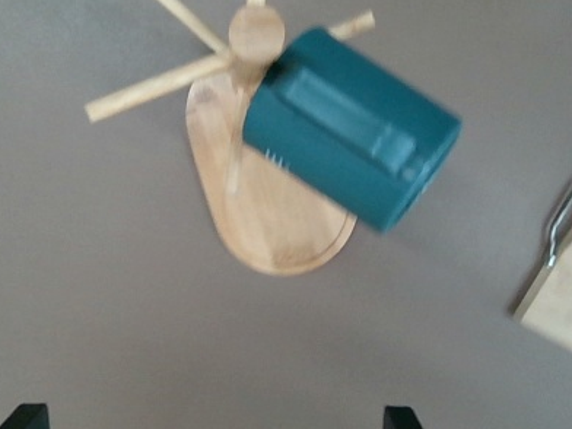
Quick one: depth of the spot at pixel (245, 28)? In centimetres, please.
Approximately 24.0cm.
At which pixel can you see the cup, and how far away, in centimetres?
(352, 130), 26.9cm
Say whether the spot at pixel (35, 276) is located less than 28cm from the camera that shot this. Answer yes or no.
No.
